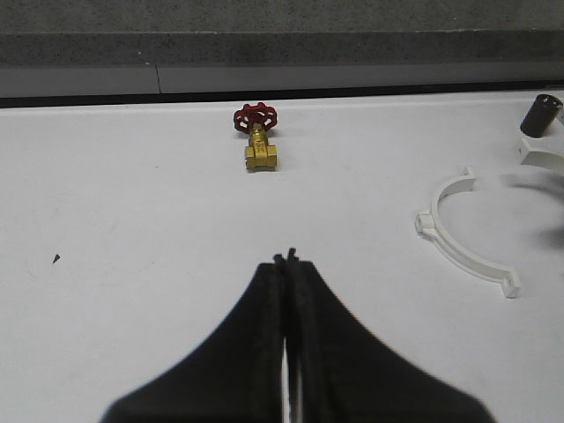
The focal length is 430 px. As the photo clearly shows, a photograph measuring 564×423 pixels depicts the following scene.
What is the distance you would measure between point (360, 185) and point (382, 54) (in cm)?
18.9

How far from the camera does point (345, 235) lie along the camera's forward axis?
428 mm

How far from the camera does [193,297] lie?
37.0cm

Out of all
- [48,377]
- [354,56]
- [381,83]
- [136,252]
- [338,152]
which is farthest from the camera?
[381,83]

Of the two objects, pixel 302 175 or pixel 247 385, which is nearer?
pixel 247 385

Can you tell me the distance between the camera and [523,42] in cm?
57.0

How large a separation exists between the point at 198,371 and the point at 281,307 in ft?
0.120

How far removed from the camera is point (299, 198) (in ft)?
1.506

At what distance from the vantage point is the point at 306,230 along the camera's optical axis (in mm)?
430

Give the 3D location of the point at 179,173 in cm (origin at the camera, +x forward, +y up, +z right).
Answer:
(47.2, 2.1, -11.3)

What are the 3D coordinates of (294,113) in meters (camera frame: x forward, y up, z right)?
(0.560, 0.102, 0.016)

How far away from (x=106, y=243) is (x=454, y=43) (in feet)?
1.560

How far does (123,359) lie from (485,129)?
48.8cm

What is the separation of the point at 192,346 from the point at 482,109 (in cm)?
47.8

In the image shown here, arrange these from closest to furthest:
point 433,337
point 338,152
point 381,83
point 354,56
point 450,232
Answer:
point 433,337, point 450,232, point 338,152, point 354,56, point 381,83

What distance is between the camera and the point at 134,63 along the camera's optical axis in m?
0.513

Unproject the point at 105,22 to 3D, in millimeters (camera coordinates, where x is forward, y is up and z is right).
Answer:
(496, 193, -202)

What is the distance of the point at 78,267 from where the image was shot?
384 millimetres

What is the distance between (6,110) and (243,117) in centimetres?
28.8

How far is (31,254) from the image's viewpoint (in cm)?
39.0

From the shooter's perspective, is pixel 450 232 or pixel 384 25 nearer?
pixel 450 232

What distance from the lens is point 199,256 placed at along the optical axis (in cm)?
40.0

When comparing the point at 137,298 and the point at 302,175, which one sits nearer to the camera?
the point at 137,298
